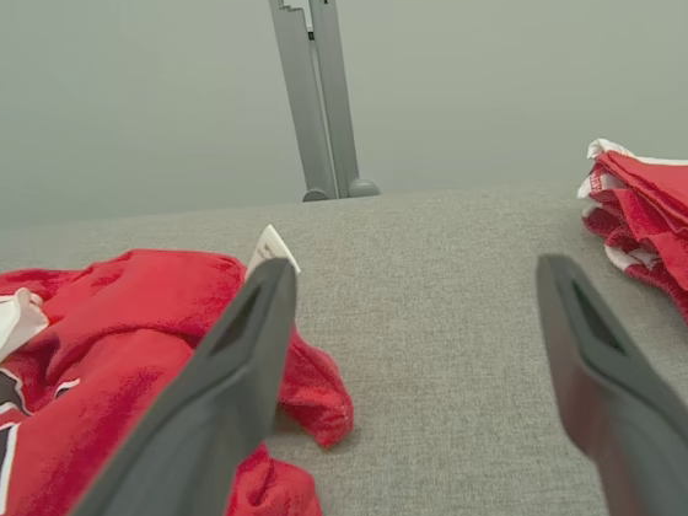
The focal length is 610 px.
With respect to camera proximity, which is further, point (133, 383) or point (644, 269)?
point (644, 269)

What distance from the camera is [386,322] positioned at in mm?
318

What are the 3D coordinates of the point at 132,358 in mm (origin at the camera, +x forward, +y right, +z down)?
(232, -78, 37)

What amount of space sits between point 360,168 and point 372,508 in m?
0.520

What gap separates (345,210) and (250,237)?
72mm

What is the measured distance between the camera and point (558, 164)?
2.216 feet

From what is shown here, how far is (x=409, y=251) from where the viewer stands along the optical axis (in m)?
0.376

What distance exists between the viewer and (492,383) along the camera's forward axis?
27.2 centimetres

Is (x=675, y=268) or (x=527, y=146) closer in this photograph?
(x=675, y=268)

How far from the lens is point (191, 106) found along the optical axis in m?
0.700

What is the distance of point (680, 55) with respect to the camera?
1.946ft

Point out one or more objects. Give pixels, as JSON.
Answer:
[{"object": "garment", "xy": [124, 302]}]

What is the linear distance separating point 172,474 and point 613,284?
0.298 meters

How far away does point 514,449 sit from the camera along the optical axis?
0.242 meters

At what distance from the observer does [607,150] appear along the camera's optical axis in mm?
359

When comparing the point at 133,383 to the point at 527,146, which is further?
the point at 527,146

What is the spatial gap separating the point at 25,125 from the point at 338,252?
527 millimetres

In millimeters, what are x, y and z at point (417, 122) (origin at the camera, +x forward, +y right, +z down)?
(671, 82, -154)
